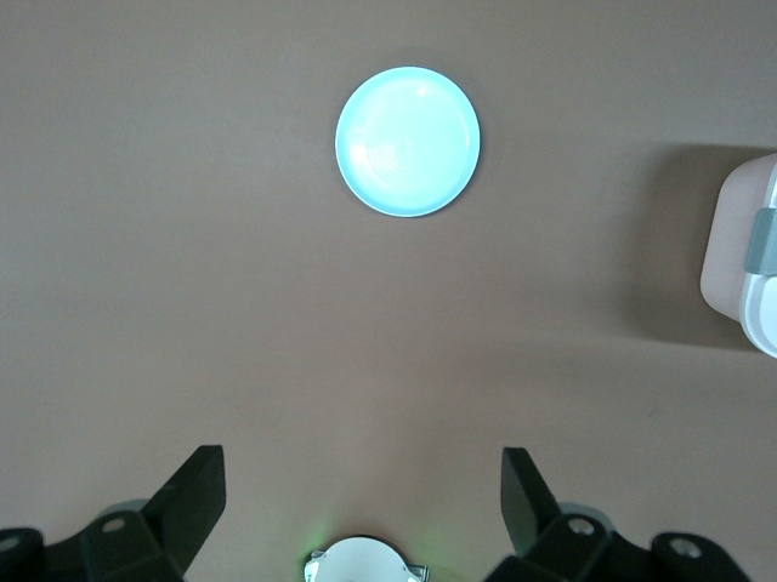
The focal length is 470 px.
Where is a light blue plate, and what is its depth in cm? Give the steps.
Pixel: (408, 132)
Edges: (407, 67), (407, 216)
Size in pixels = 216 - 67 = 149 px
Real size: about 18.6 cm
Depth = focal length * real size / size in pixels = 470 * 18.6 / 149 = 58.7 cm
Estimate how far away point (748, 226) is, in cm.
50.1
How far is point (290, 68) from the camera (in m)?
0.616
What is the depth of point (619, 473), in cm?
67.7
